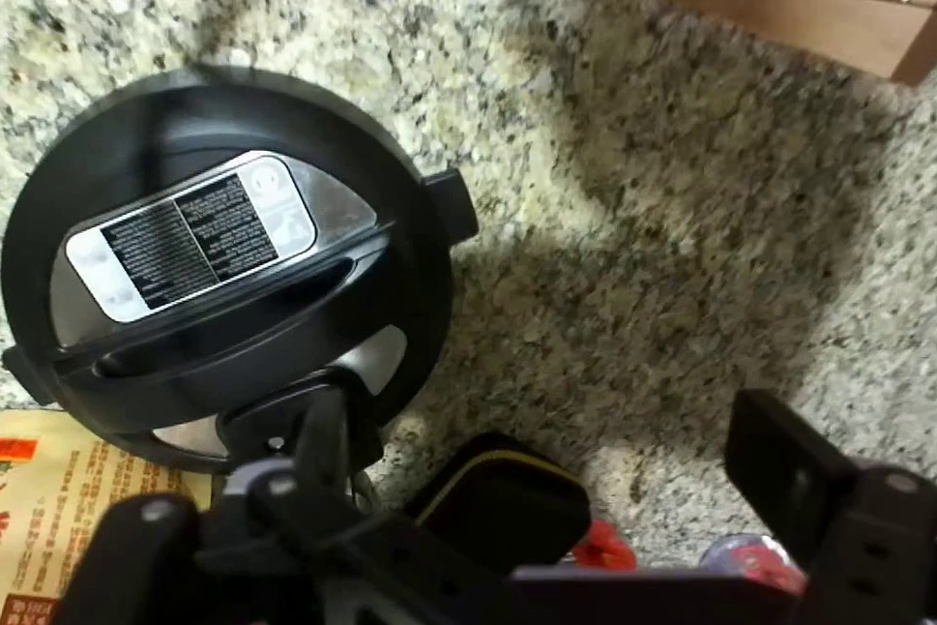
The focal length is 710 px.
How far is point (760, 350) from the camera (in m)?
0.47
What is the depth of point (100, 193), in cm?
30.0
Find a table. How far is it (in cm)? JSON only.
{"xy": [559, 125], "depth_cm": 36.5}
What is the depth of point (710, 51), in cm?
35.8
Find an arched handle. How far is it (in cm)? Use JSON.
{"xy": [248, 382], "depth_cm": 31.4}
